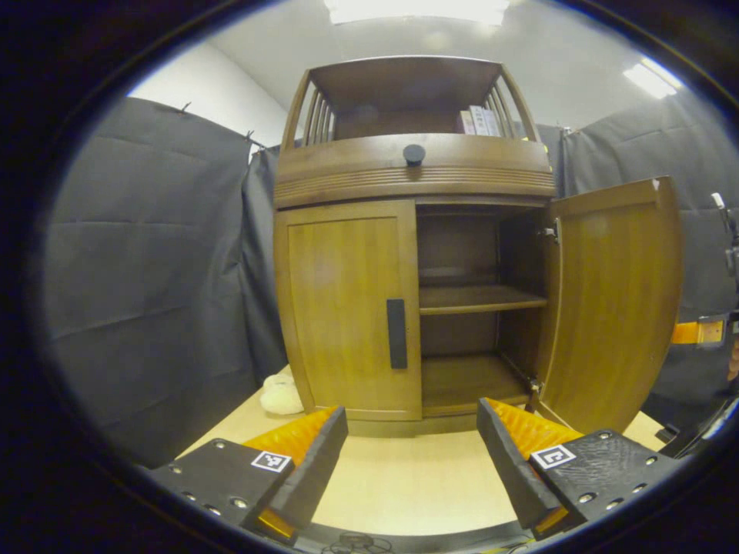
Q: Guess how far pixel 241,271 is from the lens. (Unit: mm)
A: 1205 millimetres
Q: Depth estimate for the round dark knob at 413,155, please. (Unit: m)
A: 0.379 metres
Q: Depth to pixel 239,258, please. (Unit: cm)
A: 121.8 centimetres
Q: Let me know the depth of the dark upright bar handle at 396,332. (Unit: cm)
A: 41.8 centimetres
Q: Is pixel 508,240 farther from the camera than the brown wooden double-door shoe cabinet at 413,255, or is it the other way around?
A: pixel 508,240
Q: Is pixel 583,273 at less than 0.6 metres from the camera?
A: yep
